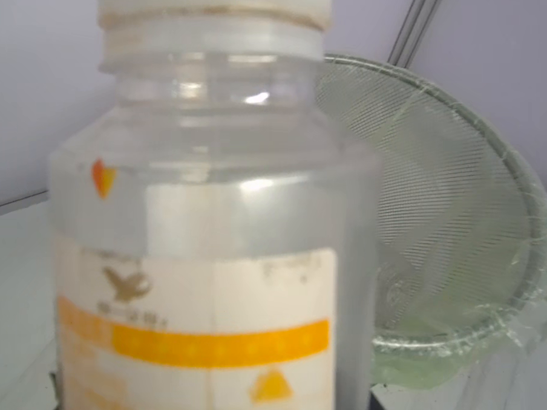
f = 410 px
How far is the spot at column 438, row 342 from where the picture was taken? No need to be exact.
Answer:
That's 0.25 m.
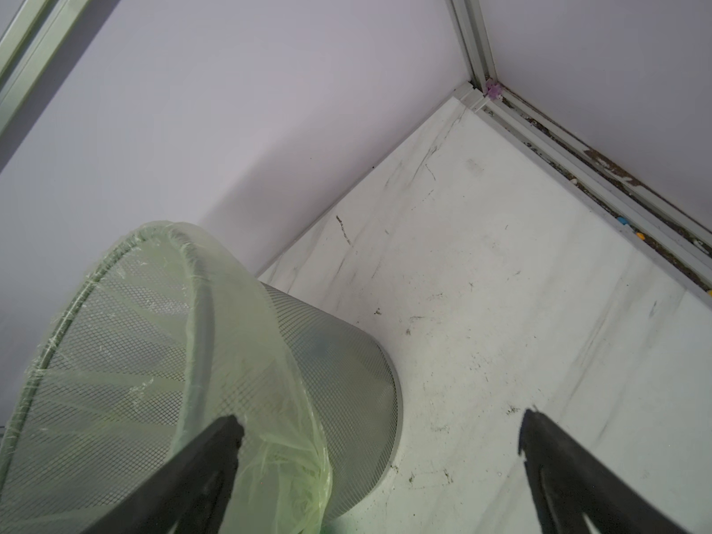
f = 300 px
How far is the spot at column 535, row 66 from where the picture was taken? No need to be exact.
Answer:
That's 0.38 m.
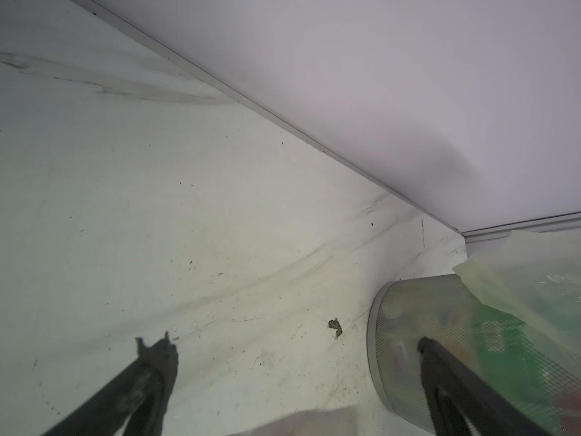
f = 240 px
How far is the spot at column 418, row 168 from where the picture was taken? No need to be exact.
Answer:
That's 0.50 m.
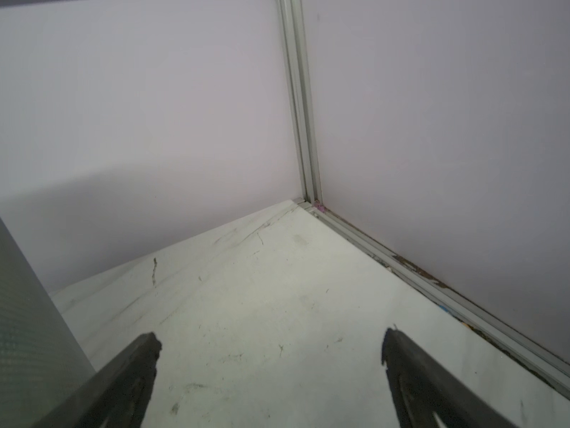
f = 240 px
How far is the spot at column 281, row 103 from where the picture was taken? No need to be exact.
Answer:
That's 0.47 m.
